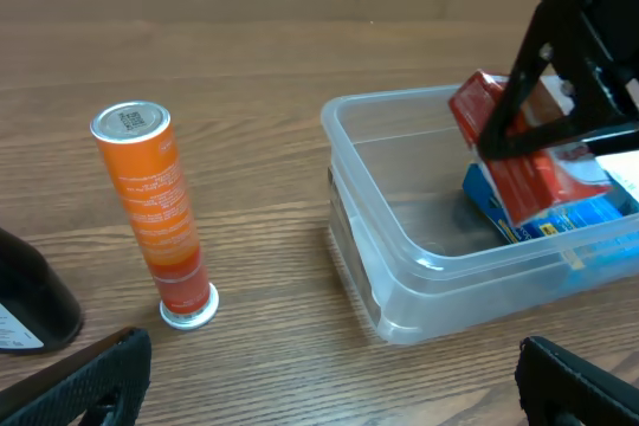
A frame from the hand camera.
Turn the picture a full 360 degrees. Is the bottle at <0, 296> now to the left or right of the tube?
Left.
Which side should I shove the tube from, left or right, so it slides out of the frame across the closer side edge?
Right.
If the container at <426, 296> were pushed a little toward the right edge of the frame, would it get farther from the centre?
Yes.
